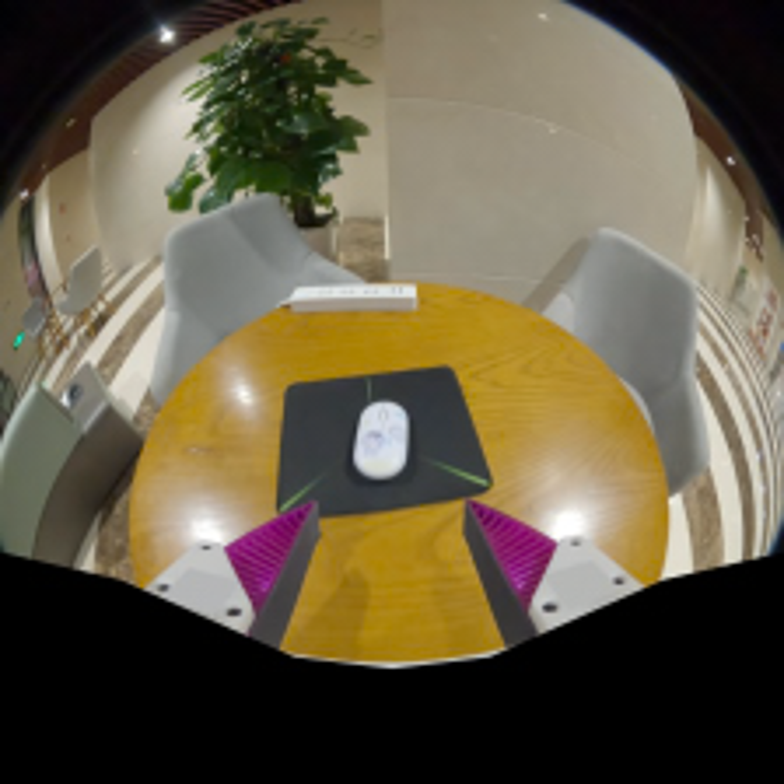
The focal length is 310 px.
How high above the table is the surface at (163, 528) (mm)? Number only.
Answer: 0
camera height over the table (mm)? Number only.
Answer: 326
